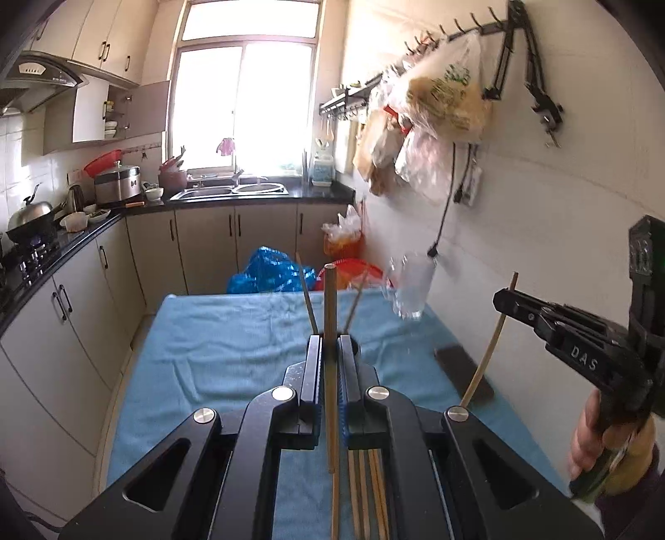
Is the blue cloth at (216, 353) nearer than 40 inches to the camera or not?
Yes.
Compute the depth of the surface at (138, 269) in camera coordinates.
Somewhere near 52 inches.
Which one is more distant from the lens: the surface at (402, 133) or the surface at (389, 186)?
The surface at (389, 186) is further away.
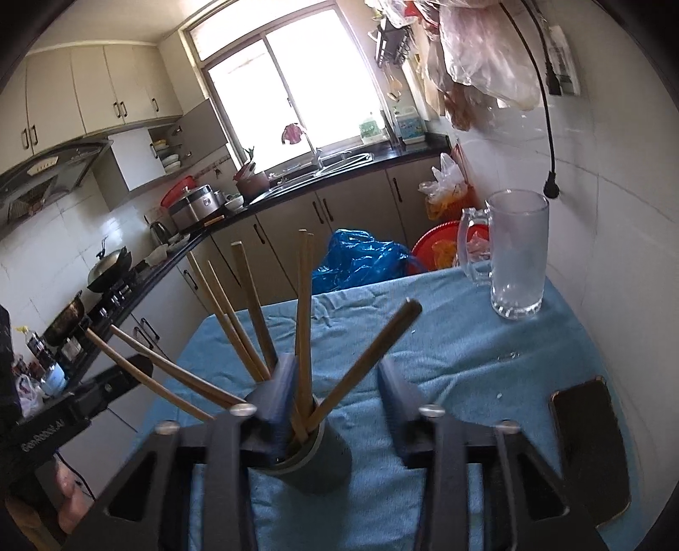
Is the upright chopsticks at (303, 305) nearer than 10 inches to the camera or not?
Yes.
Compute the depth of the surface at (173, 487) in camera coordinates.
Somewhere near 2 inches.
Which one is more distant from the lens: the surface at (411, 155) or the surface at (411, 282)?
The surface at (411, 155) is further away.
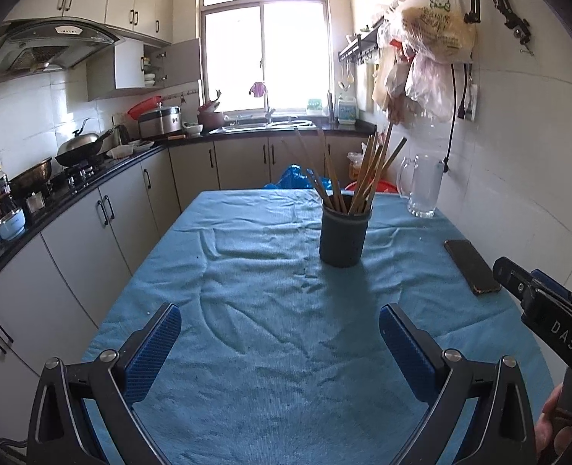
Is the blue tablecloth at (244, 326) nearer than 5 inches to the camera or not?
No.
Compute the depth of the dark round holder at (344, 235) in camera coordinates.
Somewhere near 14 inches.
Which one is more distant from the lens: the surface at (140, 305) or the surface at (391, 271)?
The surface at (391, 271) is further away.
